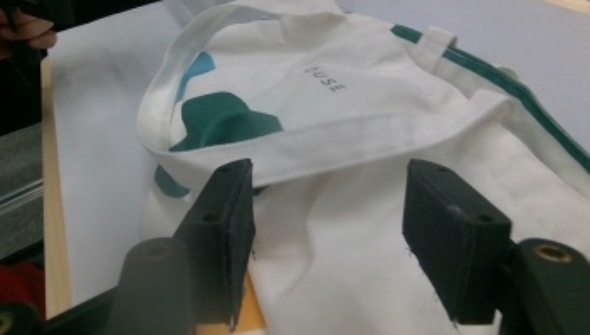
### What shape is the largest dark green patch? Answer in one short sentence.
It is an irregular blob with rounded edges.

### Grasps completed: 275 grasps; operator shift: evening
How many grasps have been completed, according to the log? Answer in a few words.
275 grasps

### The surface at (78, 207) or the surface at (209, 209): which one is nearer the camera?
The surface at (209, 209)

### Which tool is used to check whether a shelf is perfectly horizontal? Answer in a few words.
A spirit level

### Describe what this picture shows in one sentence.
A white canvas tote bag with green and blue printed patches lies on a pale table, with a gripper's dark jaws in front of it.

### The white cloth near (335, 214): more than 0.09 metres from the lens or not?
Yes

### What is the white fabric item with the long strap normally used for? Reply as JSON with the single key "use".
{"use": "carrying things"}

